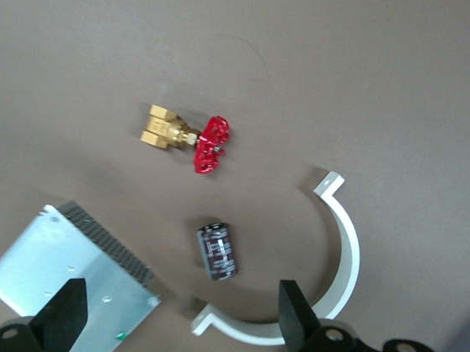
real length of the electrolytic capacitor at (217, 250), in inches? around 2.0 in
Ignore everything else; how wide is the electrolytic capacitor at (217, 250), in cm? Roughly 2.8 cm.
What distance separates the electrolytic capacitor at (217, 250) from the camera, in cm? I'd estimate 29.7 cm.
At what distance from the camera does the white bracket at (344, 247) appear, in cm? That's 31.1 cm.
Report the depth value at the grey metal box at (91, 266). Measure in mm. The depth is 286 mm.
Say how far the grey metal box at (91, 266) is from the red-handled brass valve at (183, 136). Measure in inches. Estimated: 5.5 in.
